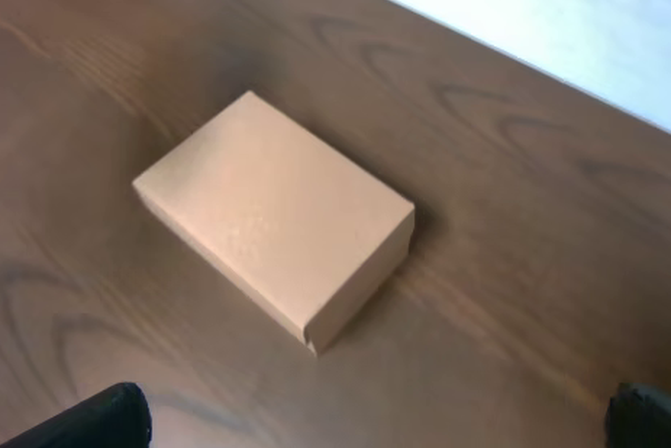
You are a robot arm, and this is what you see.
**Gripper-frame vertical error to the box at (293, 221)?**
For the arm to point straight at the box at (293, 221), its up/down shift in the gripper's own frame is 6.6 cm down.

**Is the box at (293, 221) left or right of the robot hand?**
In this image, the box at (293, 221) sits on the gripper's left.

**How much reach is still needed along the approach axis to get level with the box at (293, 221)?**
Projected onto the approach axis, the distance from the fingertips to the box at (293, 221) comes to 27.8 cm.

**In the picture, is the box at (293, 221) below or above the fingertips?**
In the picture, the box at (293, 221) is above the fingertips.

